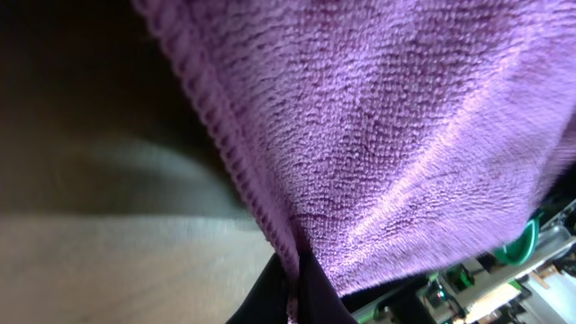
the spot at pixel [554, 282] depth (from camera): 232.5 cm
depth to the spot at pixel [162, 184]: 7.1 cm
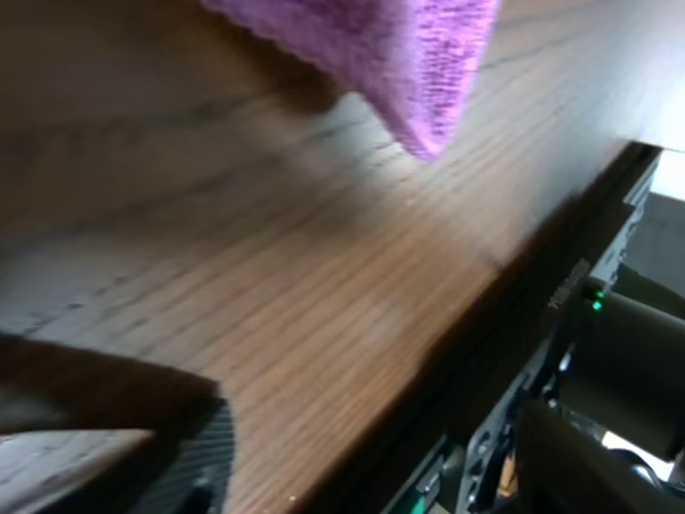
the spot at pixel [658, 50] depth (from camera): 28.0 cm
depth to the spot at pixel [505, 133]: 15.2 cm
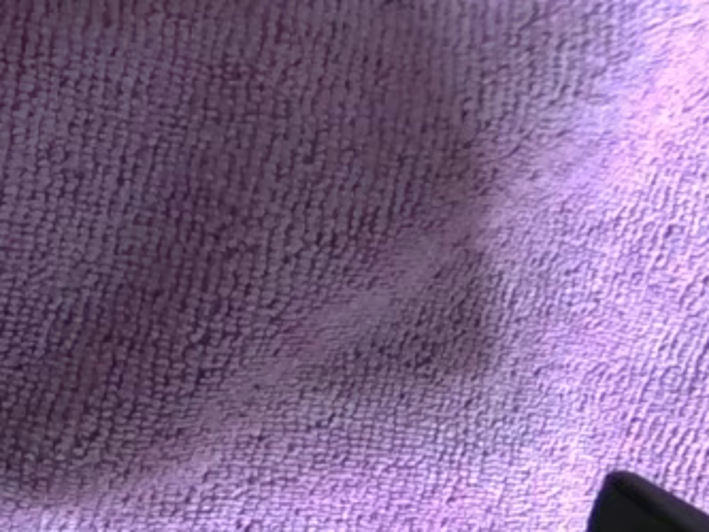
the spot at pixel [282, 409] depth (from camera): 11.4 cm
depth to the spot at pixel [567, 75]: 11.8 cm
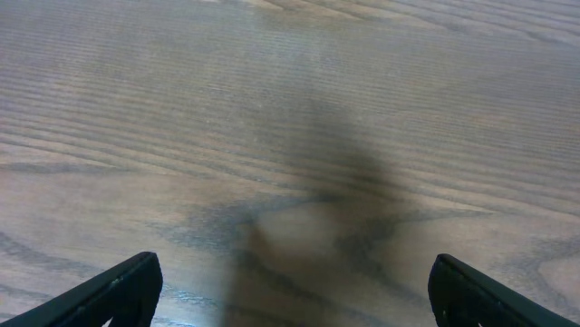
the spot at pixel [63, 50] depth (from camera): 24.7 cm
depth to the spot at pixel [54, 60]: 24.2 cm
